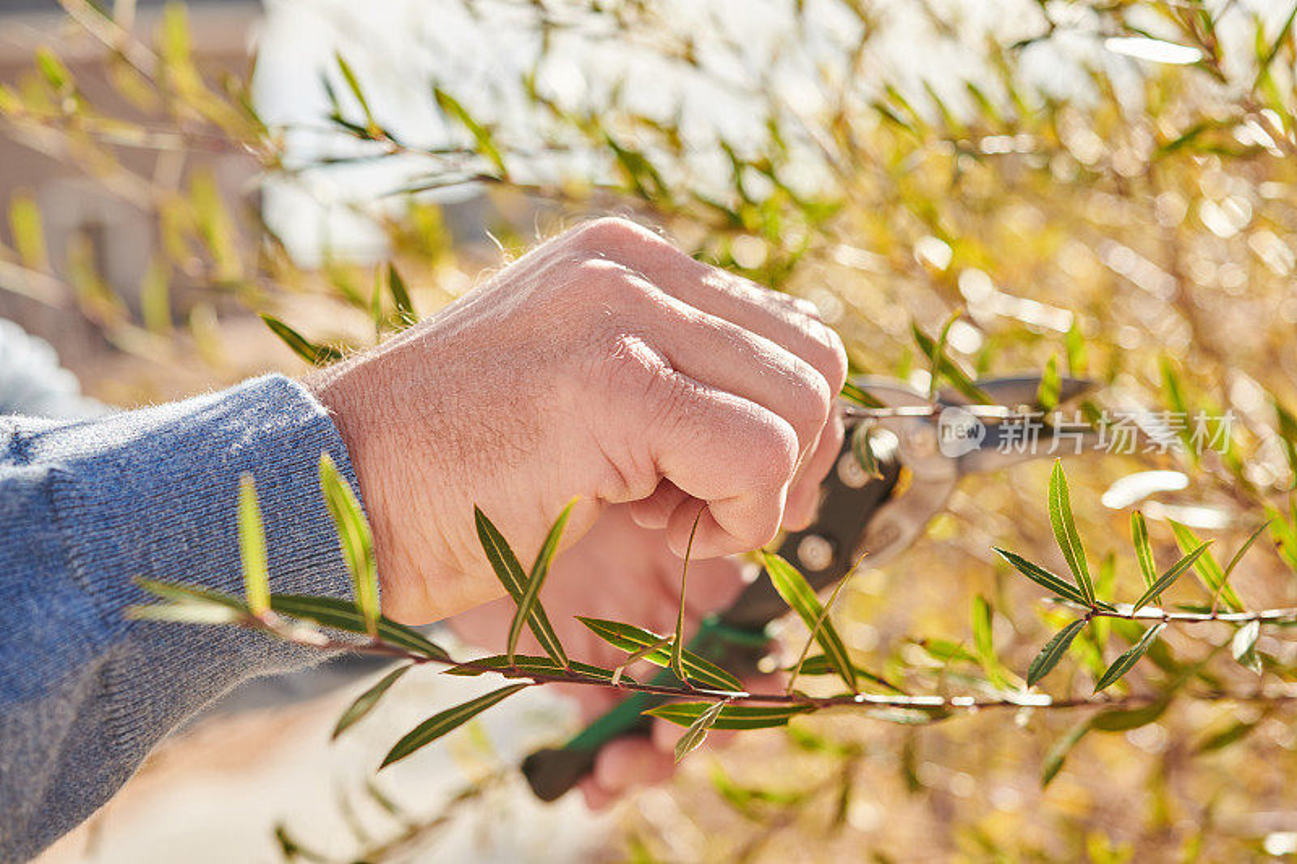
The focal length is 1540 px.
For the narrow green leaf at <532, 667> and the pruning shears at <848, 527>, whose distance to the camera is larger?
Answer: The pruning shears.
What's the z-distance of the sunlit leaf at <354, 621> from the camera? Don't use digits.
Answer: Two hundred ninety-one millimetres.
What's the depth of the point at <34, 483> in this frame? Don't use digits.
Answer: Three hundred twenty-nine millimetres.
